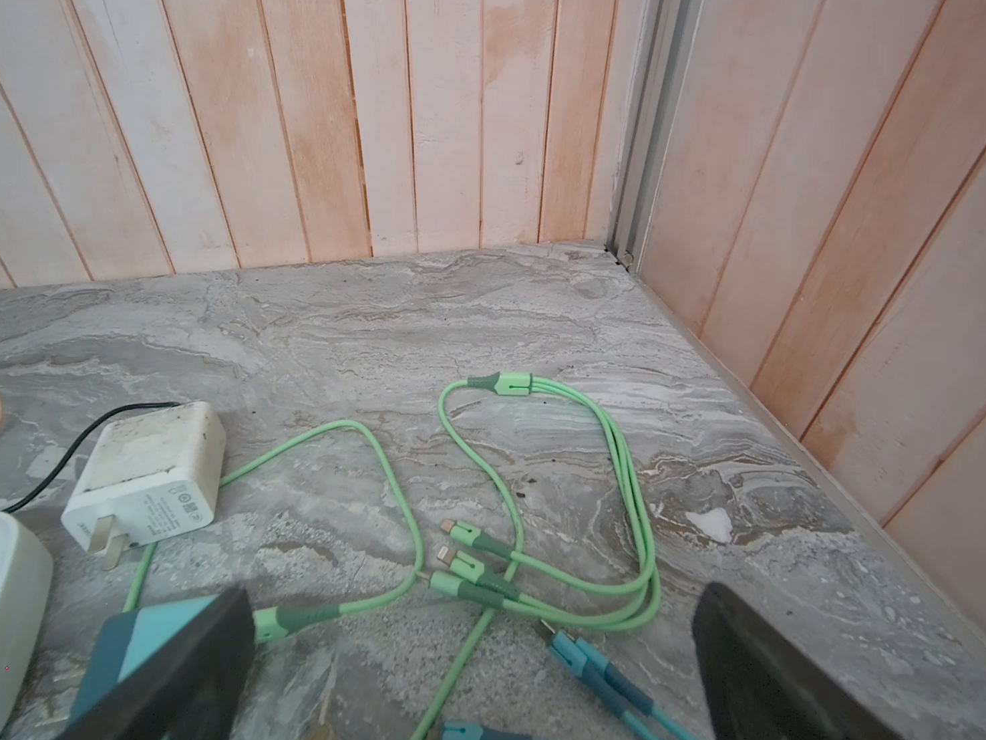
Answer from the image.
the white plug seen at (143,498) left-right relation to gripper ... Left
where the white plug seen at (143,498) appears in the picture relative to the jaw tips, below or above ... Above
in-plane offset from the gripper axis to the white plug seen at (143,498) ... 142 mm left and 58 mm down
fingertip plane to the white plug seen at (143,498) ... 93 mm
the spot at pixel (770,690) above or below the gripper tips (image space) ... Below
